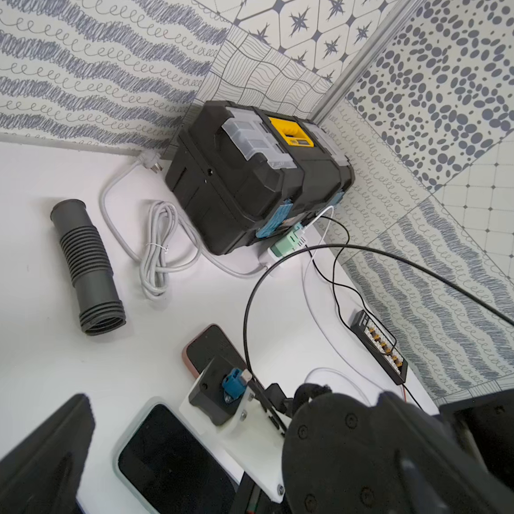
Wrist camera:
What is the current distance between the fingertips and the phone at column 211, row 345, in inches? The gap from the gripper tips to the phone at column 211, row 345 is around 13.2 inches.
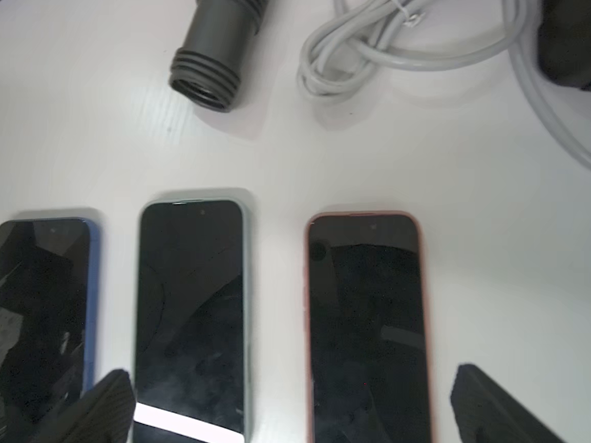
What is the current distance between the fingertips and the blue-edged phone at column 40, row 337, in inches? The gap from the gripper tips to the blue-edged phone at column 40, row 337 is around 8.3 inches.
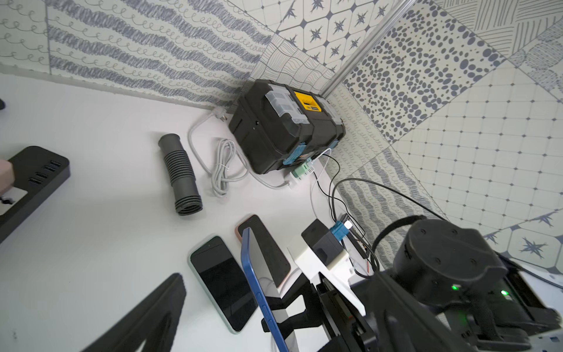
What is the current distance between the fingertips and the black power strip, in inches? The gap from the gripper tips to the black power strip is around 14.7 inches.
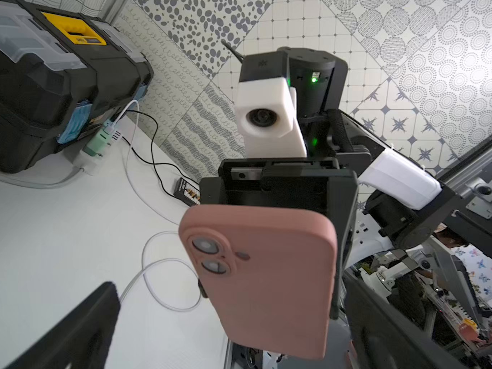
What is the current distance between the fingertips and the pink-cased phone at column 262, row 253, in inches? The gap from the gripper tips to the pink-cased phone is around 0.9 inches.
